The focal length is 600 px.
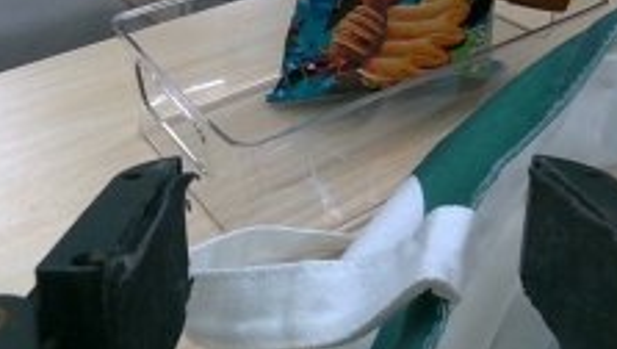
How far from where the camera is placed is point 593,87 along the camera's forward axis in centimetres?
24.5

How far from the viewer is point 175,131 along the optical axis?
1.263 ft

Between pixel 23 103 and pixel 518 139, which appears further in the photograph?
pixel 23 103

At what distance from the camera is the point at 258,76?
0.43 metres

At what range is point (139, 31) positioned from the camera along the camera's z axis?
38.9 cm

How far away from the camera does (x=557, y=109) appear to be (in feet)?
0.53

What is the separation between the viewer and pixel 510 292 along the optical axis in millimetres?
256

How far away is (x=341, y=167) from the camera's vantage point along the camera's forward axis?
0.36 meters

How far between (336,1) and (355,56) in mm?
38

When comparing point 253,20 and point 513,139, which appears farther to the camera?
point 253,20

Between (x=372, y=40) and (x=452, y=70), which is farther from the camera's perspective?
(x=372, y=40)

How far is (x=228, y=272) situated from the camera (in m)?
0.17

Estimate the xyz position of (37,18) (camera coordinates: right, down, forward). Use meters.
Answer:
(-0.869, -0.502, 1.910)

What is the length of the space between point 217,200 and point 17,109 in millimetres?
174

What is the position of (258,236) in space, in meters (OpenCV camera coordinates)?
(-0.021, 0.026, 0.255)

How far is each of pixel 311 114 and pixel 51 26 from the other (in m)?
1.73

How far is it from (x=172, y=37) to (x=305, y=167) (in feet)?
0.54
